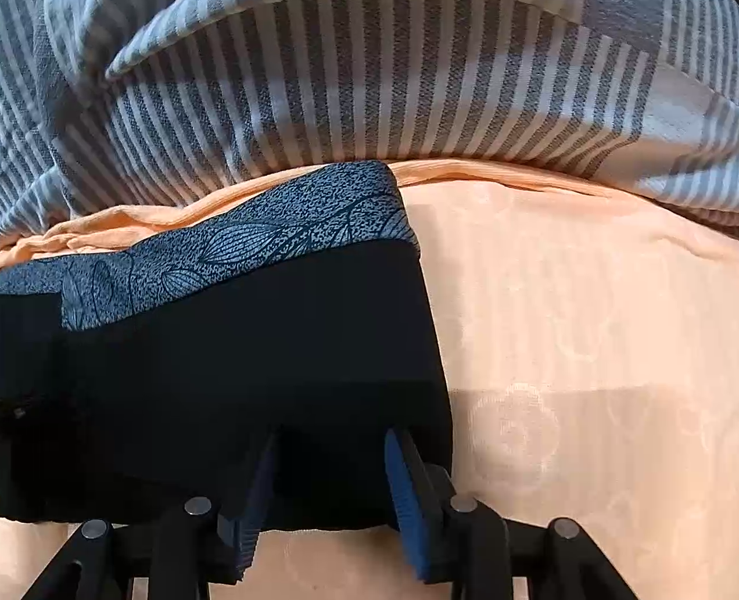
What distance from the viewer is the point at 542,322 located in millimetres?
166

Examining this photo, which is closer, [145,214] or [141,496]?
[141,496]

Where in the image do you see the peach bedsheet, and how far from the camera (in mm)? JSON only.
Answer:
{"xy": [599, 359], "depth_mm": 154}

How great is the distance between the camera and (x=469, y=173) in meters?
0.211

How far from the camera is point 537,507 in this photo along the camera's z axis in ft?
0.410

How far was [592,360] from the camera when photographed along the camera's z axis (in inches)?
6.07

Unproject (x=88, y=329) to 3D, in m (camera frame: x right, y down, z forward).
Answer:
(-0.153, 0.012, 0.151)

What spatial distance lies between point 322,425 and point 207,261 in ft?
0.299

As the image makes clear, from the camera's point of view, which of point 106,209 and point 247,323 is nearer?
point 247,323

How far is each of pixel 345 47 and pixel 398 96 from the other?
0.038m

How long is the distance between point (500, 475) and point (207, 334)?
0.463 feet

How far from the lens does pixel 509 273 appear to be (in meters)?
0.182

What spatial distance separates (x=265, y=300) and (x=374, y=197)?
64 mm

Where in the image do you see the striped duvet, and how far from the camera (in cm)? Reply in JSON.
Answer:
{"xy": [337, 67], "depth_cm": 15.2}

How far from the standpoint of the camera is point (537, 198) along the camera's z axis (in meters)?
0.206

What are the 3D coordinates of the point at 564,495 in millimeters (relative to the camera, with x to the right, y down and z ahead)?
(91, 83, 126)

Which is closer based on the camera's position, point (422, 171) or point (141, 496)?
point (141, 496)

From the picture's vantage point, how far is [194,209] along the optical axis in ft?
0.687

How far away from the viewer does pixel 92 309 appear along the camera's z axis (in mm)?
155
